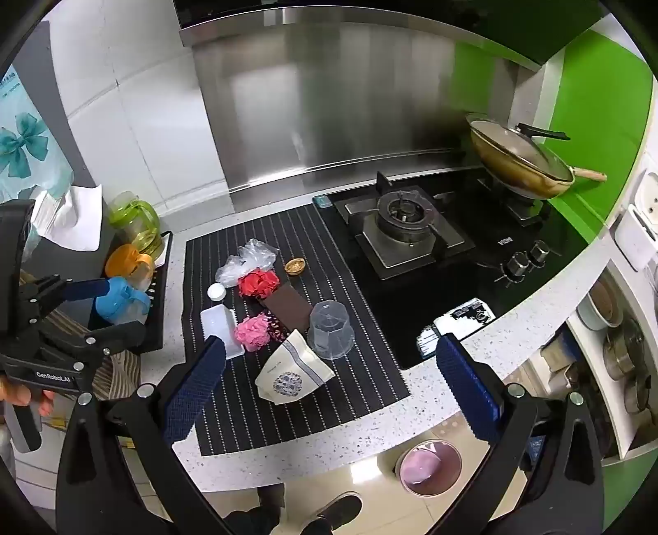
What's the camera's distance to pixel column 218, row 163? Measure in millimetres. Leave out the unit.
464
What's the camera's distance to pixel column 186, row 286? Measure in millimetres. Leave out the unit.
427
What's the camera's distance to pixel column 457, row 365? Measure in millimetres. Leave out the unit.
85
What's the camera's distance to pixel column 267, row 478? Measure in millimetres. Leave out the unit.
230
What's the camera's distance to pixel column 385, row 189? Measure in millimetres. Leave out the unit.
523
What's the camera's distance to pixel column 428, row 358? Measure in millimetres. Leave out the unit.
326
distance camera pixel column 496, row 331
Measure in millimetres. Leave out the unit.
341
